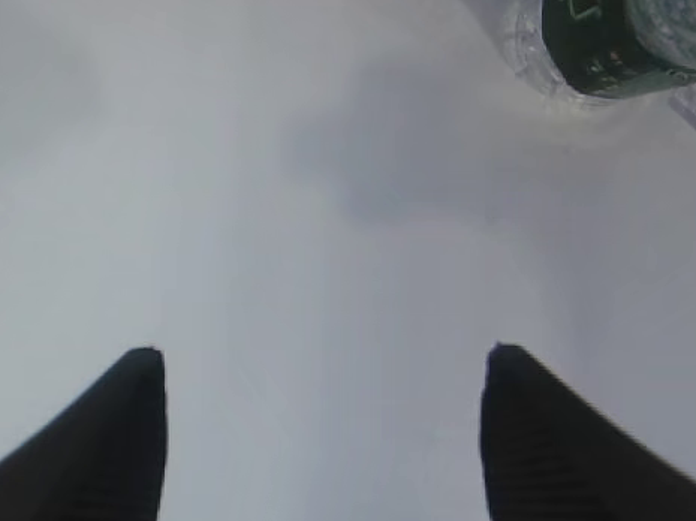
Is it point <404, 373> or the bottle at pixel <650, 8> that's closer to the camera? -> the bottle at pixel <650, 8>
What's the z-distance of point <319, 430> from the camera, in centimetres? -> Point <319, 430> sits about 29.8 cm away.
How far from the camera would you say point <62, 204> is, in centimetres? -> 27.2 cm.
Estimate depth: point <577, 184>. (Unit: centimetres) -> Approximately 31.7 cm.
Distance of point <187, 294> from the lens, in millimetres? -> That's 283 mm.
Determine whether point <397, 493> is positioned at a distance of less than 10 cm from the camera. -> no
